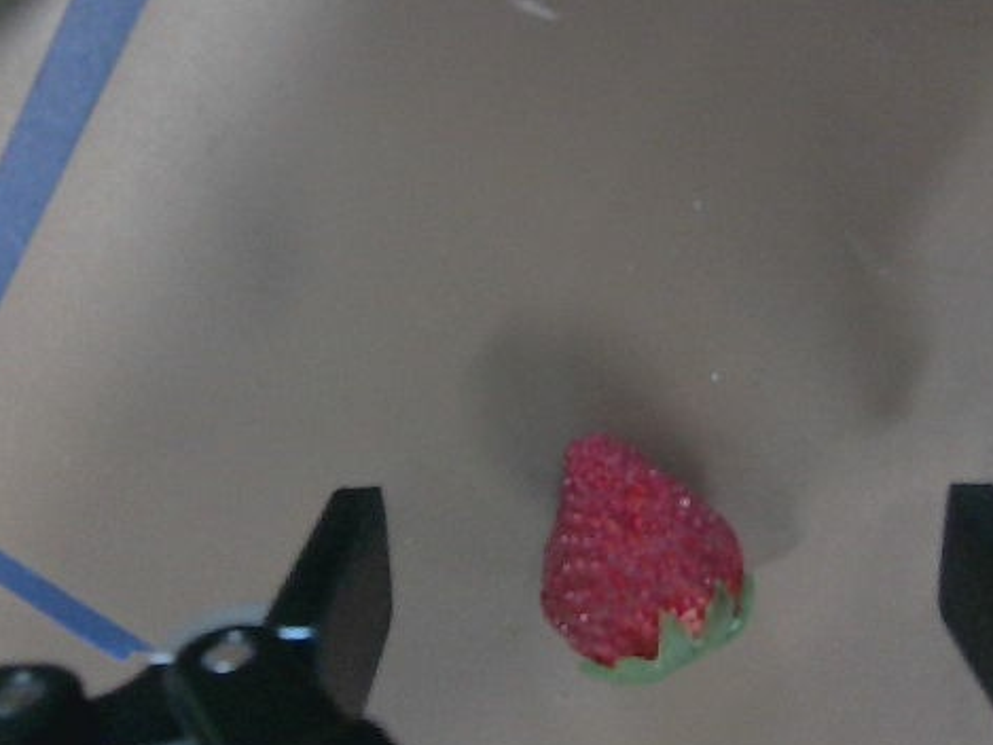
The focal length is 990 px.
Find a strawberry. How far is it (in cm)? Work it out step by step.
Location: (646, 589)
Endpoints: (547, 544), (750, 587)
Size in the image = √((750 - 547)² + (587 - 544)²) = 208 px
Real size ≈ 3.2 cm
Distance from the camera = focal length · real size / size in the image = 990 · 3.2 / 208 = 15.2 cm
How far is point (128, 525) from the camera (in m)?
0.192
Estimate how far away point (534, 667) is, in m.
0.189
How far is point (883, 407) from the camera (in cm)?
15.1
